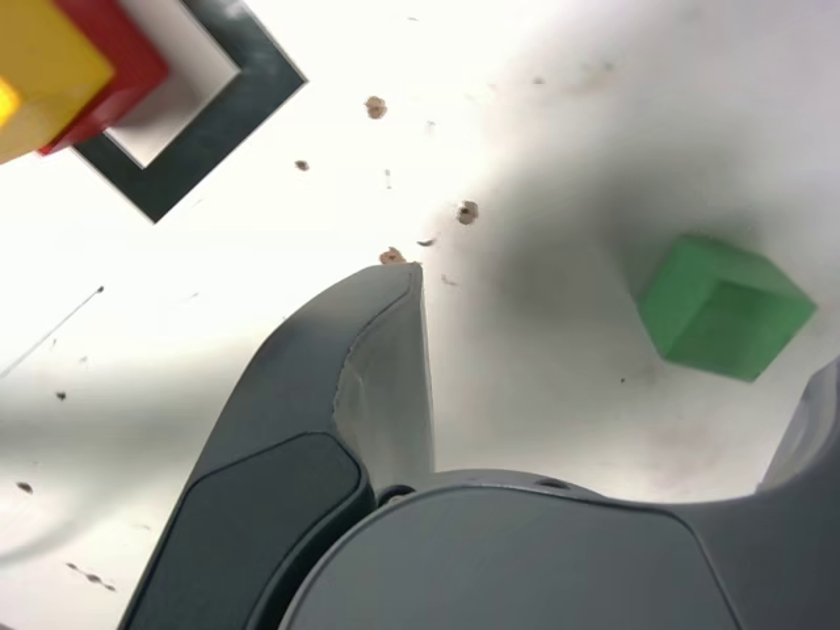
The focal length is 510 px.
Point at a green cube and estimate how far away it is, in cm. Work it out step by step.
Pixel: (723, 306)
Endpoints: (661, 262), (775, 359)
Span in pixels = sqrt((775 - 661)^2 + (359 - 262)^2) = 150 px
Actual span ≈ 5.7 cm
Distance from the camera = focal length * actual span / span in pixels = 510 * 5.7 / 150 = 19.4 cm
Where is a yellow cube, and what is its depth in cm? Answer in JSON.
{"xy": [40, 74], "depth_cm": 13.4}
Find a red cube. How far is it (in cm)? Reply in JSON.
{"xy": [121, 59], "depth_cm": 16.8}
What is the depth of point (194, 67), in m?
0.191
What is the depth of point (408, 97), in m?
0.191
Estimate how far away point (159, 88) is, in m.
0.195
